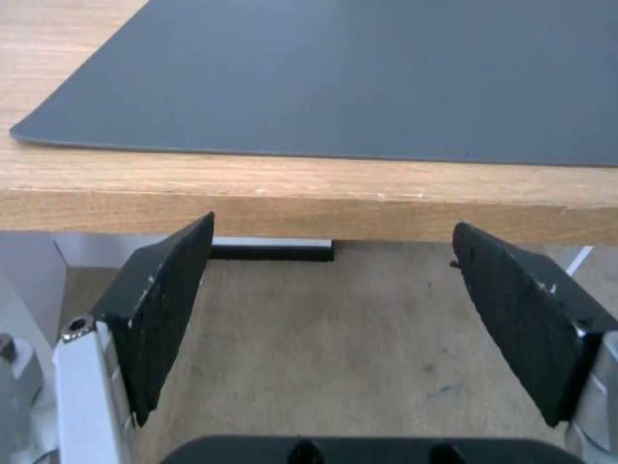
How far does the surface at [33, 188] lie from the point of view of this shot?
Around 14.8 cm

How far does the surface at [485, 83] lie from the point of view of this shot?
Around 22.4 cm

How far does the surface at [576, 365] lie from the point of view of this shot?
Around 7.5 cm

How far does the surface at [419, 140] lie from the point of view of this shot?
Around 18.0 cm

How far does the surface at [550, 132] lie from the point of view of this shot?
Around 19.0 cm

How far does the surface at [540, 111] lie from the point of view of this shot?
Around 20.5 cm

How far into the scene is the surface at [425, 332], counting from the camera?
Around 101.3 cm

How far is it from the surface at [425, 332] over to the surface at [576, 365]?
Around 101.4 cm

